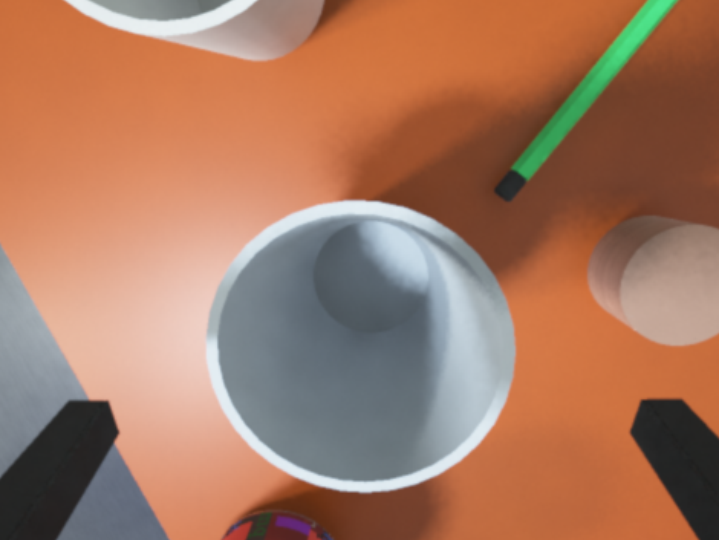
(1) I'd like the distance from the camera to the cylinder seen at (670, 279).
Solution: roughly 0.17 m
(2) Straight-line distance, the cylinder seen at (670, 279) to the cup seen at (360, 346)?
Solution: roughly 0.12 m
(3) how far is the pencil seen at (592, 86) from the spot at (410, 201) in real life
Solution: roughly 0.08 m
